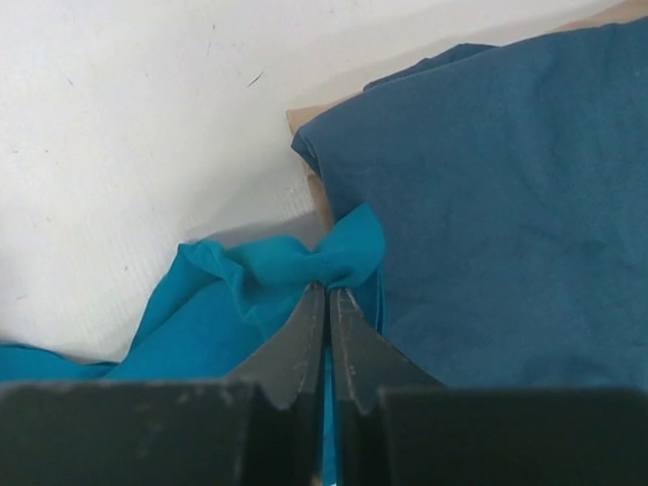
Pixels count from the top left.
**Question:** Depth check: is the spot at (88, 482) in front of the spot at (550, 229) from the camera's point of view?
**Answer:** Yes.

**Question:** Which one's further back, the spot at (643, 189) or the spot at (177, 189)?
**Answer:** The spot at (177, 189).

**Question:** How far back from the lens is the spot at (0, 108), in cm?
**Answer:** 34.3 centimeters.

